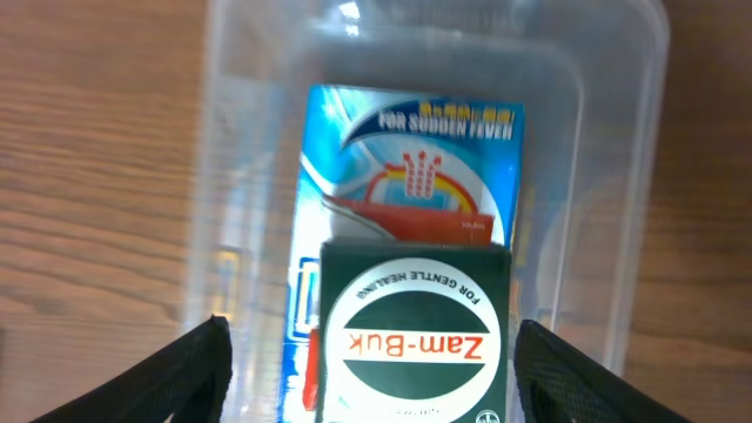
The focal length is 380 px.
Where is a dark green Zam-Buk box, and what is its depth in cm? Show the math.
Location: (416, 295)
Edge pixels: (321, 330), (507, 335)
Span in pixels = sqrt((507 - 321)**2 + (335 - 330)**2) = 186 px
Actual span ~ 6.1 cm
Depth = focal length * actual span / span in pixels = 380 * 6.1 / 186 = 12.5 cm
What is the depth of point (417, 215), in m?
0.179
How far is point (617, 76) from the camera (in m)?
0.204
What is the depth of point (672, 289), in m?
0.208
